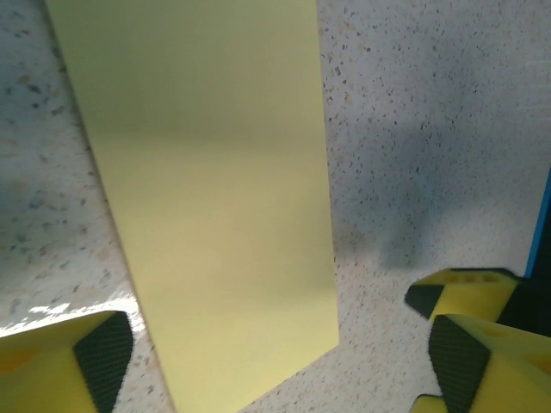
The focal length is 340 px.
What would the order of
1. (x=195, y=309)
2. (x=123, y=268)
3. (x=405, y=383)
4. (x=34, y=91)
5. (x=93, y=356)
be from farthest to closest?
(x=405, y=383) → (x=195, y=309) → (x=123, y=268) → (x=34, y=91) → (x=93, y=356)

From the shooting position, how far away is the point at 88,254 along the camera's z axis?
0.386ft

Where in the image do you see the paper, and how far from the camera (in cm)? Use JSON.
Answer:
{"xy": [215, 198], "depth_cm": 14.6}

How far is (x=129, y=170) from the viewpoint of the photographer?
4.75 inches

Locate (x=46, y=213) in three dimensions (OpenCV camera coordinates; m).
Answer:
(-0.074, 0.003, 0.107)

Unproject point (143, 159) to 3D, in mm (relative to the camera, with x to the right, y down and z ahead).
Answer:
(-49, -17, 123)

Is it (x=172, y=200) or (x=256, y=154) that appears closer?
(x=172, y=200)

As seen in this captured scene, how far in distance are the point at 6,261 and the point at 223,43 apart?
0.11 meters

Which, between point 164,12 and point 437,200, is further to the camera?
point 437,200

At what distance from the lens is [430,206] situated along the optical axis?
0.902 feet

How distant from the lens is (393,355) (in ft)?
0.95

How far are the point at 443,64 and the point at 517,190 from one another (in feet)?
0.87

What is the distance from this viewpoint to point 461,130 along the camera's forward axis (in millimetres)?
283

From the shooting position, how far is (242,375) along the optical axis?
7.03 inches

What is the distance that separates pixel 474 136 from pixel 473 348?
0.28 meters

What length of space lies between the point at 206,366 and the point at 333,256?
0.10 metres

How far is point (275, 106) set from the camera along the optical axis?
155 millimetres

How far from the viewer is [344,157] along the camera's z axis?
0.636ft
